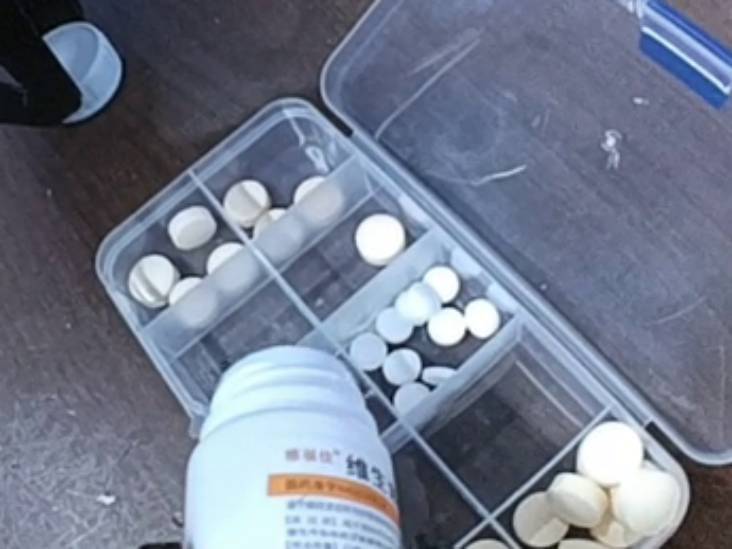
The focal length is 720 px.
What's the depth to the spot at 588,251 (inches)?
6.3 in.

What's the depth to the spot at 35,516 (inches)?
6.2 in.

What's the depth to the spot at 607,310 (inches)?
6.1 in.

